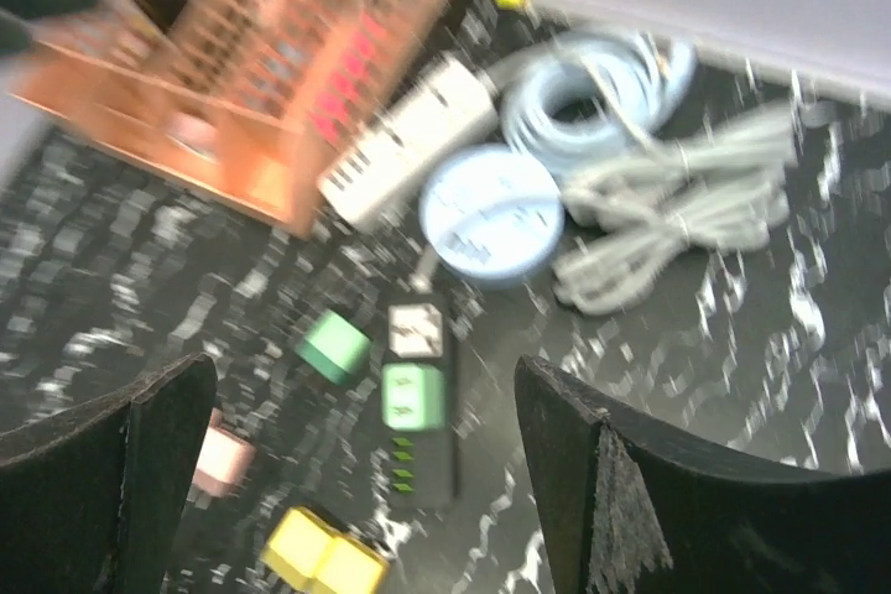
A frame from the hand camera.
Operator: If you convert top-origin pixel y to y-up coordinates using y' = height - y, which has the smaller y', the green plug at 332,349 or the yellow cube at 302,537?
Robot: the yellow cube
Operator: If only the right half of the picture were blacked out, would the yellow cube at 302,537 be mostly blacked out too?
Robot: no
Operator: Cropping slivers off the image's lower edge, which object is lost sooner, the green plug or the yellow cube at 302,537?
Robot: the yellow cube
